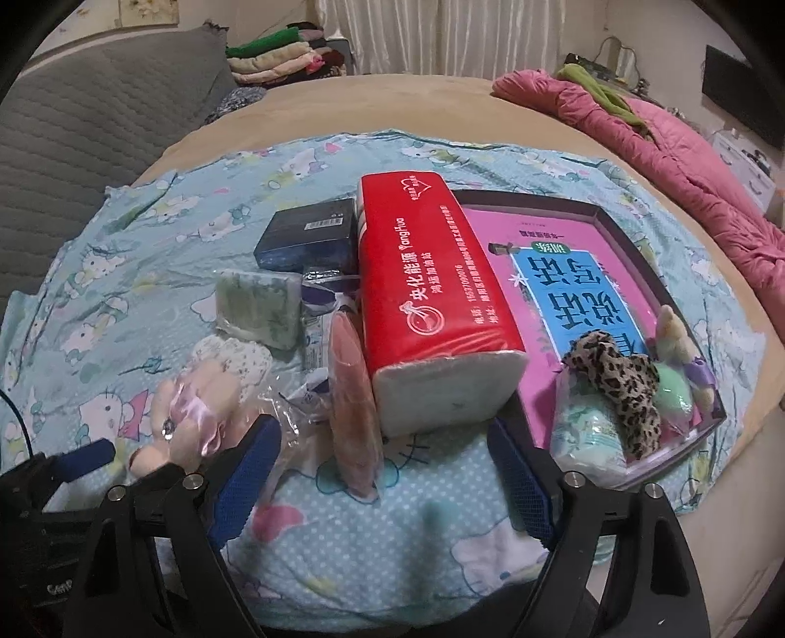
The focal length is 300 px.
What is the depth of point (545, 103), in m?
0.693
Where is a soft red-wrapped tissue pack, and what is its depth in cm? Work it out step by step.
Location: (432, 305)
Edges: (362, 309), (499, 284)
Apparent size = √((499 - 362)² + (309 - 284)²) = 139 px
Actual size ≈ 7.0 cm
Distance from the camera = focal length × actual size / apparent size = 300 × 7.0 / 139 = 15.1 cm
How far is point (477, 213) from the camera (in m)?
0.305
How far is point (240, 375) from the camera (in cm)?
19.4
